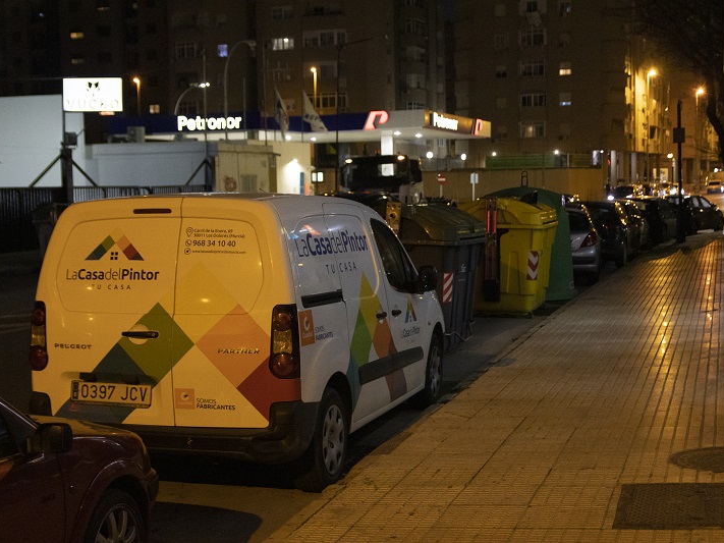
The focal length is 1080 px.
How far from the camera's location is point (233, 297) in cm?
688

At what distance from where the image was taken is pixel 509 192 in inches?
787

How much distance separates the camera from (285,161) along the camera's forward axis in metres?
55.4

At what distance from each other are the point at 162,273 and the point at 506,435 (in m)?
3.23

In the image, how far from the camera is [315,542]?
20.5 ft

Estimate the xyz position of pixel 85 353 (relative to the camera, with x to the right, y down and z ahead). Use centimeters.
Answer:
(-183, 54, 717)

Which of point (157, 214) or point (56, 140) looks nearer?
point (157, 214)

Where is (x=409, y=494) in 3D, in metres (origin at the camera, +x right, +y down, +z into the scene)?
(0.31, 1.47, 7.12)

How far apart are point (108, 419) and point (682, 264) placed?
851 inches

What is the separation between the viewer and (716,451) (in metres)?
7.78

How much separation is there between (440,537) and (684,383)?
522cm

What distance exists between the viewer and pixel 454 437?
8.70 metres

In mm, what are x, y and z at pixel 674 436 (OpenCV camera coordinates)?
(2419, 1276, 8372)

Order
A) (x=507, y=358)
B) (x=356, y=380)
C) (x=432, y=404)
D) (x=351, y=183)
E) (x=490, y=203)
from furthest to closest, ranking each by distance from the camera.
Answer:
(x=351, y=183)
(x=490, y=203)
(x=507, y=358)
(x=432, y=404)
(x=356, y=380)

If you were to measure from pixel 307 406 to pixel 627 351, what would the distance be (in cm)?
686

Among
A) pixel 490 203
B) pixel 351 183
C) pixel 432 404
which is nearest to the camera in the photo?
pixel 432 404

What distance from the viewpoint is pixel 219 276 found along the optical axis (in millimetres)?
6925

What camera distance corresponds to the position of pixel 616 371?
11.6 metres

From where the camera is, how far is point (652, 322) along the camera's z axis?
15678mm

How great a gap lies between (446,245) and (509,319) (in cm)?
386

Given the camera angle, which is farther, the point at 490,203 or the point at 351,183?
the point at 351,183

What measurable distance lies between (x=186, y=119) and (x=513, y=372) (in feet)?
158

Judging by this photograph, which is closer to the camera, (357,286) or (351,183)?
(357,286)
